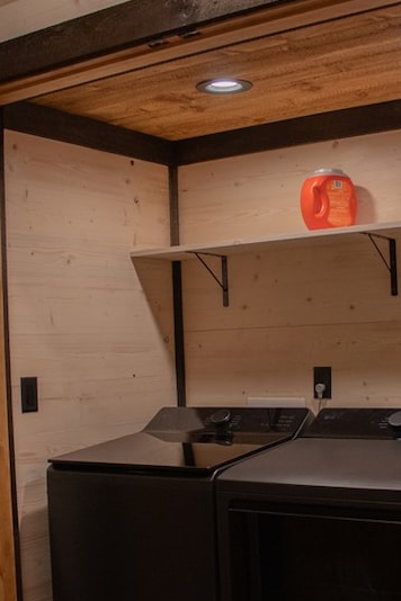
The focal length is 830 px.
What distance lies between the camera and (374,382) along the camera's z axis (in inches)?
114

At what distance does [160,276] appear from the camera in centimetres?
336

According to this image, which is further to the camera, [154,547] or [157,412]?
[157,412]

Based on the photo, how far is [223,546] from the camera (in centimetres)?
231

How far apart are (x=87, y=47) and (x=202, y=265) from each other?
139cm

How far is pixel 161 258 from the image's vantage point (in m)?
3.23

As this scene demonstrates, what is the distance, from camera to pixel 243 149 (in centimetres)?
326

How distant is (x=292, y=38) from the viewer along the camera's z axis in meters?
2.31

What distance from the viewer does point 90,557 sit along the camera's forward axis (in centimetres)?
258

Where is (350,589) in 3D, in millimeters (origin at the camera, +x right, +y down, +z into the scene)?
(407, 784, 2179)

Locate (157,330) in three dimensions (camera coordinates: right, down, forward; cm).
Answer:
(-17, 12, 332)

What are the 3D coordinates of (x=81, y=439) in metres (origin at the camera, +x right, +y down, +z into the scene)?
(-0.42, 0.49, 2.93)

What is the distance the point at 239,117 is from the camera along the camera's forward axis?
3.13 metres

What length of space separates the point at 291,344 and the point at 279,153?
2.38ft

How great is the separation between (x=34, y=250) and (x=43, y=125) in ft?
1.42

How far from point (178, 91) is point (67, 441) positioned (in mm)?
1239

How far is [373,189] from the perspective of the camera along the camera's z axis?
2.94m

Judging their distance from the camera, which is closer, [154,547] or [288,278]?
[154,547]

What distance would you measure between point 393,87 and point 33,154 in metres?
1.22

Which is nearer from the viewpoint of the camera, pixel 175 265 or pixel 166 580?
pixel 166 580

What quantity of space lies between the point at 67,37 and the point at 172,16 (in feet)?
1.10
